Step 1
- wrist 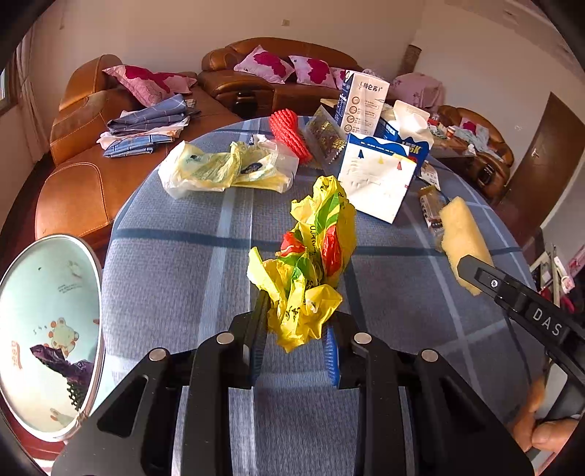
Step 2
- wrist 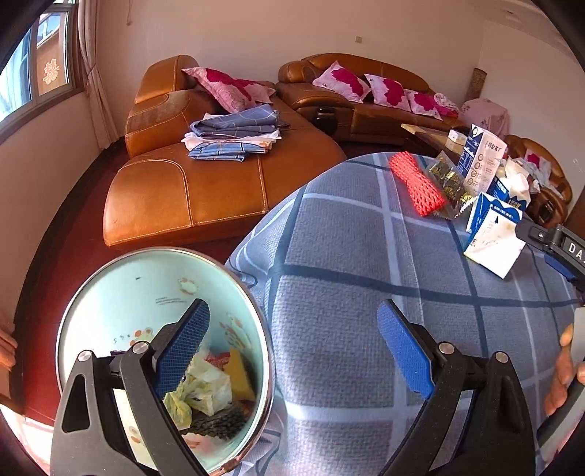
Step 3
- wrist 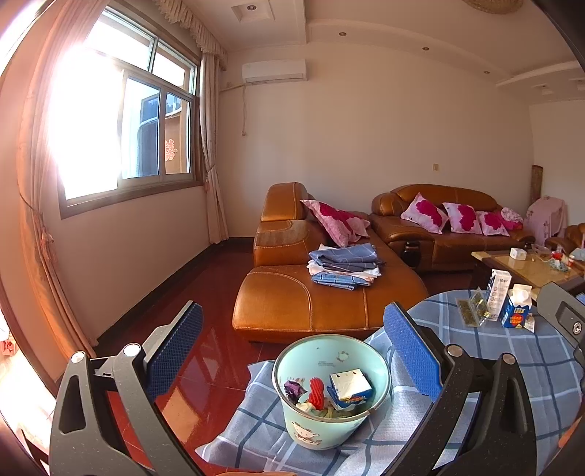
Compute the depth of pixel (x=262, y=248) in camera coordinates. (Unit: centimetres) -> From the lens, pixel (x=262, y=248) is about 138.5cm away.
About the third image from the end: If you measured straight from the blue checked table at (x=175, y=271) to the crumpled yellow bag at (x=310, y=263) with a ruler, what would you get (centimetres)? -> The real-world distance between the blue checked table at (x=175, y=271) and the crumpled yellow bag at (x=310, y=263) is approximately 10.1cm.
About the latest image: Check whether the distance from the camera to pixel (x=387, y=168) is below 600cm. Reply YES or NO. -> YES
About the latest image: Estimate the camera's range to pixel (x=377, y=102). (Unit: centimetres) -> In camera coordinates, pixel (x=377, y=102) has a depth of 236.3cm.
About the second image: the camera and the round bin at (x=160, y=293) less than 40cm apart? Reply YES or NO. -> YES
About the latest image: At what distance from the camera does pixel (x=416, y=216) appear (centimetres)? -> Pixel (x=416, y=216) lies at roughly 211.3cm from the camera.
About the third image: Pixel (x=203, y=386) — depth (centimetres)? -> The camera sees pixel (x=203, y=386) at a depth of 87.7cm.
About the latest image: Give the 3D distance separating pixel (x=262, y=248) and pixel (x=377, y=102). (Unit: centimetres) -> As the crow flies, pixel (x=262, y=248) to pixel (x=377, y=102) is 241.8cm.
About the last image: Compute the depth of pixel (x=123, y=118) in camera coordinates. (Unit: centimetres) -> The estimated depth of pixel (x=123, y=118) from the camera is 112.2cm.
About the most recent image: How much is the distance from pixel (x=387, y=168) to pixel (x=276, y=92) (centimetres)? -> The Euclidean distance from pixel (x=387, y=168) to pixel (x=276, y=92) measures 172.8cm.
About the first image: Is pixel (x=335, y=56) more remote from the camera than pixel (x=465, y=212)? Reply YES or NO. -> YES
